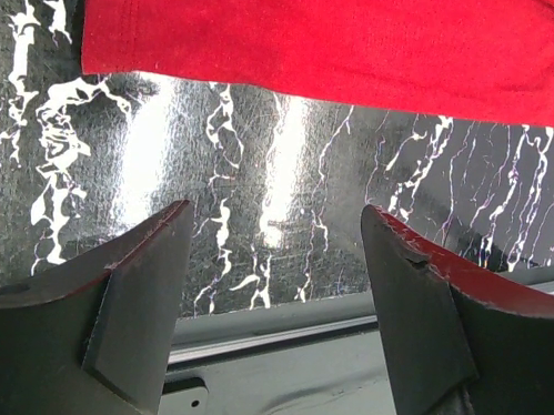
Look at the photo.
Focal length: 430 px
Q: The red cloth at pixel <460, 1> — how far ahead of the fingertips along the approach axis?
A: Estimated 23.3 cm.
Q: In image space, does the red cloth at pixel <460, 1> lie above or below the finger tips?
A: In the picture, the red cloth at pixel <460, 1> is above the finger tips.
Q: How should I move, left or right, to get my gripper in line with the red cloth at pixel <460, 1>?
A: For the red cloth at pixel <460, 1>, it's right.
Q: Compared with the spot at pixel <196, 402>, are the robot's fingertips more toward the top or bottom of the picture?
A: The robot's fingertips are closer to the top edge than the spot at pixel <196, 402>.
